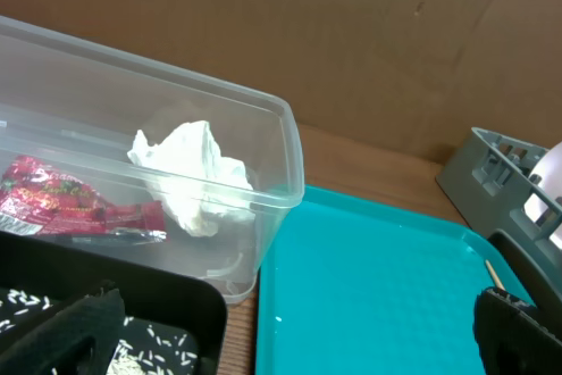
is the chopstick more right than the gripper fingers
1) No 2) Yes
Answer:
2)
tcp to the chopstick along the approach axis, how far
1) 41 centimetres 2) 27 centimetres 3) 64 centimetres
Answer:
2)
